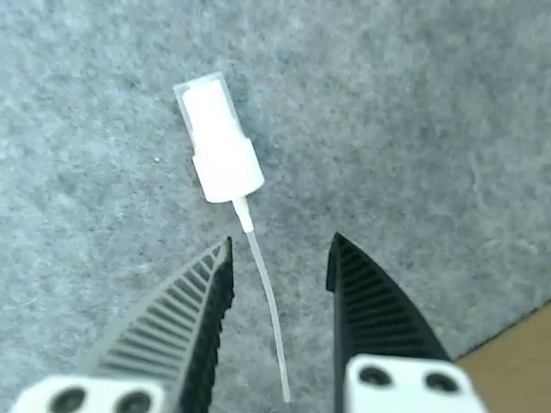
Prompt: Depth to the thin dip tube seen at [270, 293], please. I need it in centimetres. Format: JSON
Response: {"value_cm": 17.3}

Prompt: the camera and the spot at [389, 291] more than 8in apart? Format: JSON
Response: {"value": false}

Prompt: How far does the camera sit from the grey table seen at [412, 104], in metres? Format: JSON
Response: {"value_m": 0.152}

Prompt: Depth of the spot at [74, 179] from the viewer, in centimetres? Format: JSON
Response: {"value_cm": 15.2}

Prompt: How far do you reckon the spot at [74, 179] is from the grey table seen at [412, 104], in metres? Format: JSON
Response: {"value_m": 0.135}

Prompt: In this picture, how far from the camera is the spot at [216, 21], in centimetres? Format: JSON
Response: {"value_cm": 13.8}

